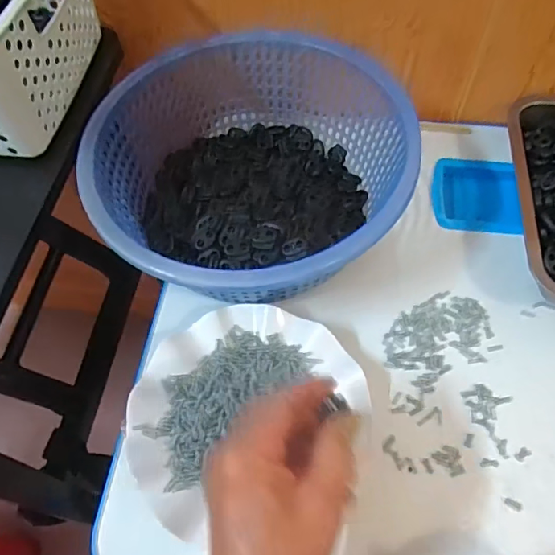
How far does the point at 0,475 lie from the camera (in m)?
0.456

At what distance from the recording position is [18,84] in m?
0.375

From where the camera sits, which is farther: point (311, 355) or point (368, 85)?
point (368, 85)

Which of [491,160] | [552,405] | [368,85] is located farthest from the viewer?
[491,160]

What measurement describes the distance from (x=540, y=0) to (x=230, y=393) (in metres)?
0.445

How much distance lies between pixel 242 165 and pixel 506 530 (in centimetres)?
37.8

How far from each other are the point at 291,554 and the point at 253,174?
34.1 cm

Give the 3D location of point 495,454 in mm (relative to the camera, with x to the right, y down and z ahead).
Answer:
(165, 134, 387)

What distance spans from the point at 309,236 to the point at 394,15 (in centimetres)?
25.3

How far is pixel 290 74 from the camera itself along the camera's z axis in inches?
20.14

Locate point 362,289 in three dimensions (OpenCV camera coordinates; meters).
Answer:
(0.078, 0.011, 0.467)

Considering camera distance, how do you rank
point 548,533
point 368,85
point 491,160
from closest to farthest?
point 548,533 → point 368,85 → point 491,160

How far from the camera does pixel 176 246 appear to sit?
1.466ft

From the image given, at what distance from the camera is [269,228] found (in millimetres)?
405

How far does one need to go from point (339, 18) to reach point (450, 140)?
172 mm

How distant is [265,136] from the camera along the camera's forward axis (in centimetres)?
53.5

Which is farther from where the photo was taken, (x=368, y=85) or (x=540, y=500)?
(x=368, y=85)

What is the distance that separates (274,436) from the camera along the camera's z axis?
260mm

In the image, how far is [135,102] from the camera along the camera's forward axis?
1.569ft

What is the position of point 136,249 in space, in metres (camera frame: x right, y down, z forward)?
(-0.103, -0.020, 0.372)

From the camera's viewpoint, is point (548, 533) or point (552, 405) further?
point (552, 405)

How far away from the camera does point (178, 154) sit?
20.89 inches

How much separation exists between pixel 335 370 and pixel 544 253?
201 millimetres
